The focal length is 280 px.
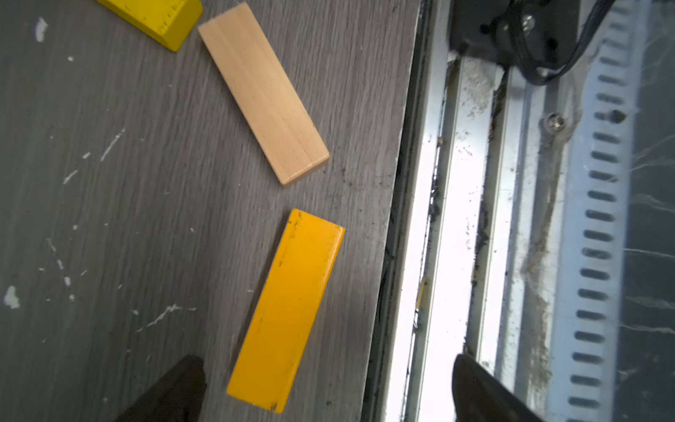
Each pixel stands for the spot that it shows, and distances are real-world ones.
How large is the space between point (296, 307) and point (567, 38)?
20.6 centimetres

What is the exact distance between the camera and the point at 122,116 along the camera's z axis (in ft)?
0.49

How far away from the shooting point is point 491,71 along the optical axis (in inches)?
6.90

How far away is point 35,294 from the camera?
0.14m

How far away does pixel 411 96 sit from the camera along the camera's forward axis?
0.565ft

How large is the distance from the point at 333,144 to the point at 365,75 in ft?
0.14

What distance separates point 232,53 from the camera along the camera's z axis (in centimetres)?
14.4

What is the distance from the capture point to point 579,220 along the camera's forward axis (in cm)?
17.2

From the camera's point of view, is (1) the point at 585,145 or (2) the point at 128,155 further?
(1) the point at 585,145

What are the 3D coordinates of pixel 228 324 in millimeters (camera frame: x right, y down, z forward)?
(-59, 58, 147)

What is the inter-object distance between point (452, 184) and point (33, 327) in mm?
237

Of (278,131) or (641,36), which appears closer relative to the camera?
(278,131)

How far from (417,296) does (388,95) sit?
0.365ft

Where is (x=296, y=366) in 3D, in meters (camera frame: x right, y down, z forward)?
(-0.020, 0.072, 0.135)

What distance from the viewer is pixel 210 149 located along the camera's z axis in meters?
0.15

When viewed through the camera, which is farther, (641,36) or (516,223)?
(641,36)

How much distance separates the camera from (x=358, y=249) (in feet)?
0.52
